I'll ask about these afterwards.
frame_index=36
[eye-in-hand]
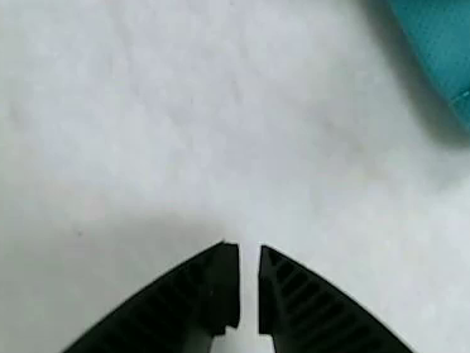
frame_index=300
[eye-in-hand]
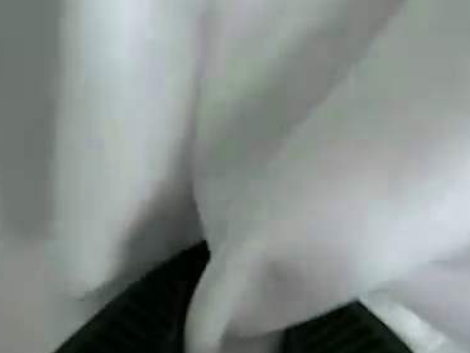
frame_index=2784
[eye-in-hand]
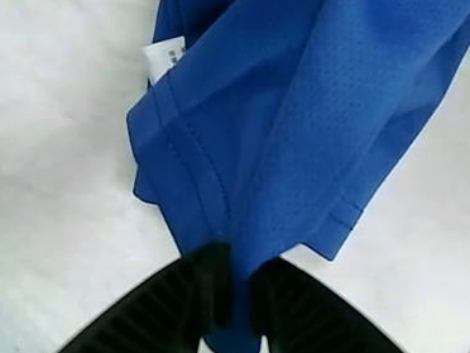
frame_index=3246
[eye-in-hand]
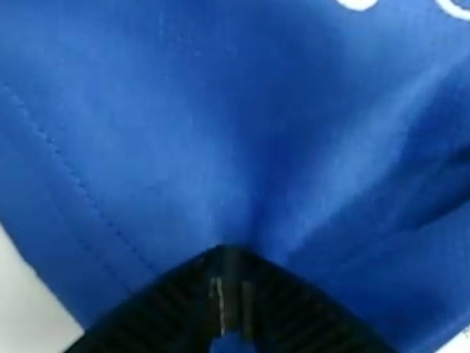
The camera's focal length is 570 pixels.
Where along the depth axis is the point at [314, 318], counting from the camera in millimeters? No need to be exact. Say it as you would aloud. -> ninety-nine millimetres
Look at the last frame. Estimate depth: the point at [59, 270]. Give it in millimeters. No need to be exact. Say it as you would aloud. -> one hundred thirty-one millimetres
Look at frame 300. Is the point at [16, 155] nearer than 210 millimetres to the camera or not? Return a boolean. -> true
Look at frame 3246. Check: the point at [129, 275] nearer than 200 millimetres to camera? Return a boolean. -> true
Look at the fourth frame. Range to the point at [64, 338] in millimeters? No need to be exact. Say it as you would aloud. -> one hundred thirty-two millimetres
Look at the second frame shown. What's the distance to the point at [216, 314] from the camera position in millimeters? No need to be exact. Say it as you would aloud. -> one hundred twenty millimetres
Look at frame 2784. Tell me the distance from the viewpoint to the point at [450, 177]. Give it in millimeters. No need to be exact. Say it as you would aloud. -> two hundred three millimetres
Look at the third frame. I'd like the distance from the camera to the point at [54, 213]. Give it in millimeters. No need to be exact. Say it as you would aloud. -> two hundred nineteen millimetres
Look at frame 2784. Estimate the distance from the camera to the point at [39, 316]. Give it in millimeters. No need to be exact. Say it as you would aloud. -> two hundred thirty-seven millimetres
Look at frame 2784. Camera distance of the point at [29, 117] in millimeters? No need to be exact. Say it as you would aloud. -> two hundred five millimetres
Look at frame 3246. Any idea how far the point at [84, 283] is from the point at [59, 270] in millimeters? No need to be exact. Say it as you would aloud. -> six millimetres
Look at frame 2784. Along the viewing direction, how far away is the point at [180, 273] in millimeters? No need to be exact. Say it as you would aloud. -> one hundred twenty-three millimetres
